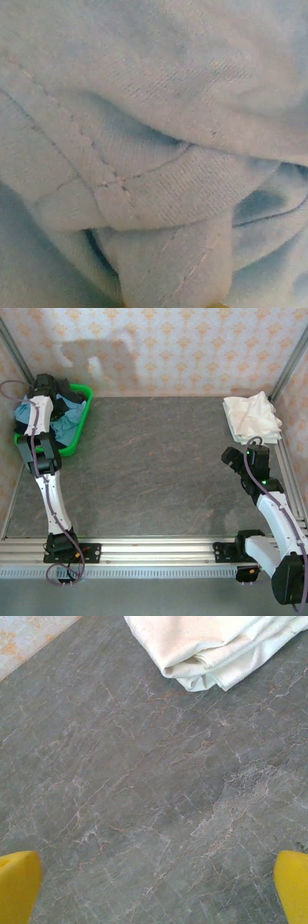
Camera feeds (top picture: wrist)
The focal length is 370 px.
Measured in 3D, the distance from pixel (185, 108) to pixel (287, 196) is 0.040 m.
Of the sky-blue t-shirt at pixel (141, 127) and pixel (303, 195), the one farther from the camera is pixel (303, 195).
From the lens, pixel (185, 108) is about 0.075 m away.
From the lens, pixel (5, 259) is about 0.091 m away.
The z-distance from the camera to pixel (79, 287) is 0.094 m.
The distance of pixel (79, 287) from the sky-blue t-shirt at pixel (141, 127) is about 0.047 m.
